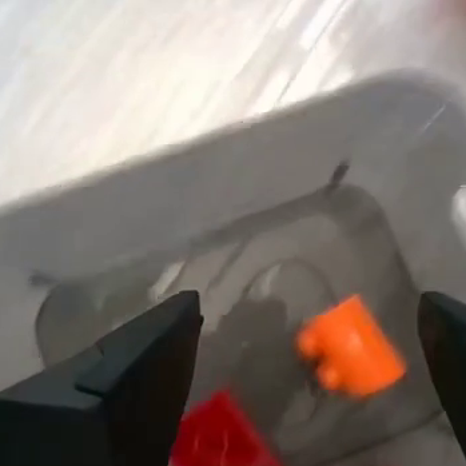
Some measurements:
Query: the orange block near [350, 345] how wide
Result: 3 cm.
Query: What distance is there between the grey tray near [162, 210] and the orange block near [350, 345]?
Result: 11 cm.
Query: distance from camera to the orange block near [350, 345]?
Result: 15 cm.
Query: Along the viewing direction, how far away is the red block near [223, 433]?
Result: 17 cm.
